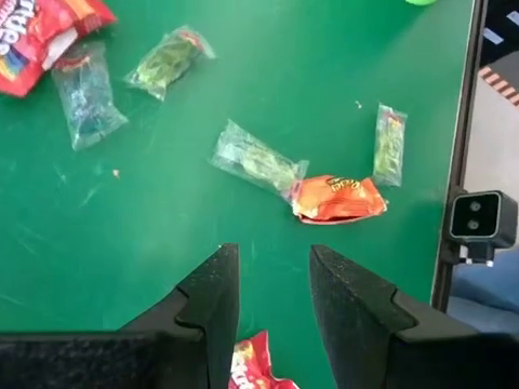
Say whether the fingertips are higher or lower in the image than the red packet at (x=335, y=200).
lower
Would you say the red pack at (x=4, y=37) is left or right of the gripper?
left
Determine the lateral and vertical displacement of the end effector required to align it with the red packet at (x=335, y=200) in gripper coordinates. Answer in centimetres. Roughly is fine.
6 right and 4 down
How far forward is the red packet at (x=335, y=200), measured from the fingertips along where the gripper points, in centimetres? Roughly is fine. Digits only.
17
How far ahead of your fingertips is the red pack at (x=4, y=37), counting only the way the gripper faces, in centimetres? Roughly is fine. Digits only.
14
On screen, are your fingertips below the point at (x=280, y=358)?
no
